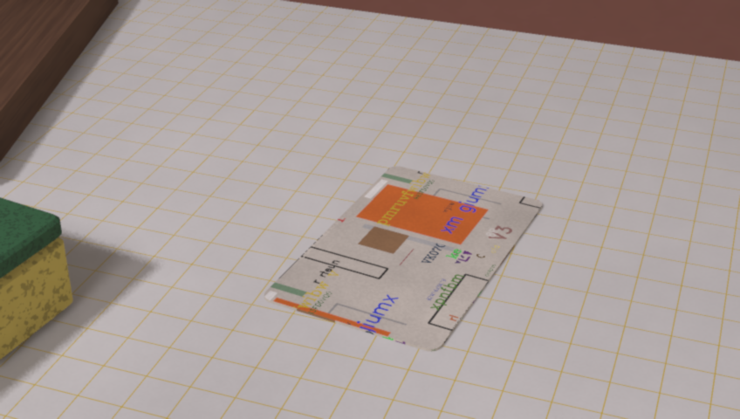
Compute the depth of the card at (407, 257) in camera coordinates. Report lengths in centimetres.
The card at (407, 257) sits 33.5 centimetres from the camera.
Camera-wise, pixel (540, 275) or pixel (78, 52), which is closer?
Of pixel (540, 275) and pixel (78, 52), the shallower in depth is pixel (540, 275).
how far is it pixel (372, 243) to the card at (407, 257)
Report lengths in centimetres.
From pixel (372, 243) to the card at (407, 257) it is 1.3 centimetres.
Please report the distance between the lens and pixel (505, 208). Report lengths in centimetres.
In camera coordinates, pixel (505, 208) has a depth of 35.9 centimetres.
From the viewpoint of this shot, is pixel (372, 243) under 80 centimetres away?
yes
